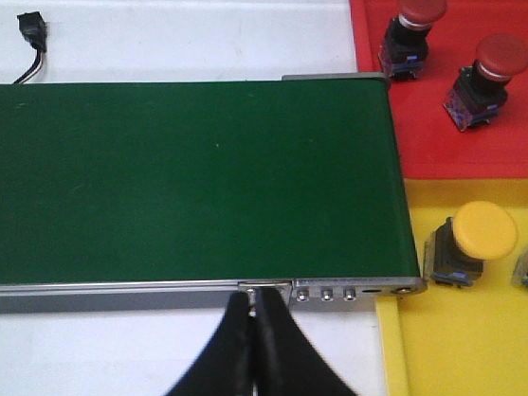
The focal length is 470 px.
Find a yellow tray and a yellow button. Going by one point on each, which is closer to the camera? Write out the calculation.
Yellow tray: at (474, 371), depth ~ 31.7 cm
Yellow button: at (484, 229), depth ~ 28.1 cm
Depths: 28.1 < 31.7
Answer: yellow button
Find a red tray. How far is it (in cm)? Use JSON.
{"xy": [514, 148], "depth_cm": 38.9}
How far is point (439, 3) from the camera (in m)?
0.36
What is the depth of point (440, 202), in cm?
36.4
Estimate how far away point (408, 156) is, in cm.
38.7
